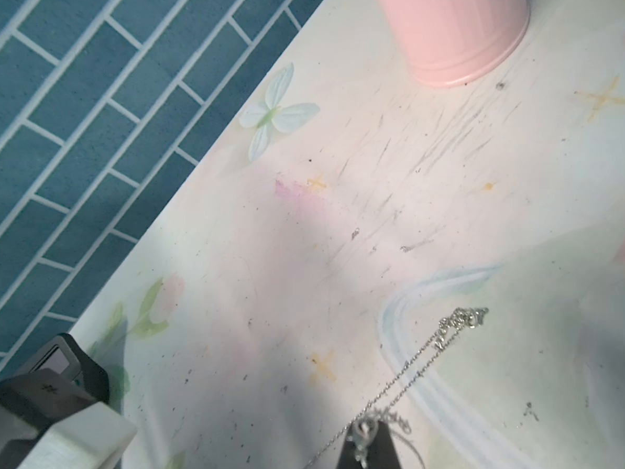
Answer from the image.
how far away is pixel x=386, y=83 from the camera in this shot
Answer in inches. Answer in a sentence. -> I'd say 11.5 in.
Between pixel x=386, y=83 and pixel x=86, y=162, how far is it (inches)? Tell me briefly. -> About 13.3 in apart.
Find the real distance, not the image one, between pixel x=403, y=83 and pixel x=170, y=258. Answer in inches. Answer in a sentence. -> They're about 10.7 in apart.
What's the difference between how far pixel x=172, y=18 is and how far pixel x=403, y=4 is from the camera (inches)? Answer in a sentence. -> Pixel x=172, y=18 sits 7.7 in further back.
